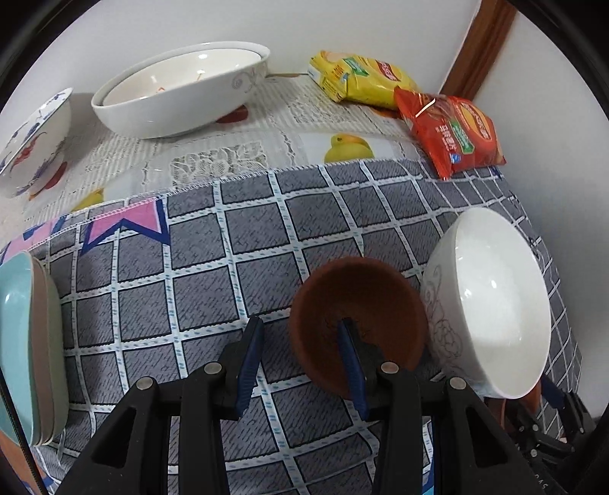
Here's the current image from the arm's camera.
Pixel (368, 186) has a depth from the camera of 7.0 in.
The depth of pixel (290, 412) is 4.3 in.
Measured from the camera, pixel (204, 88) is 5.0 in away.
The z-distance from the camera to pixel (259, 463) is 3.4 in.
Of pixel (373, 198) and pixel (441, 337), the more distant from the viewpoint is pixel (373, 198).
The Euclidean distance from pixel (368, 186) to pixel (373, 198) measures 0.5 in.
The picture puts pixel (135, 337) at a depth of 4.3 in.
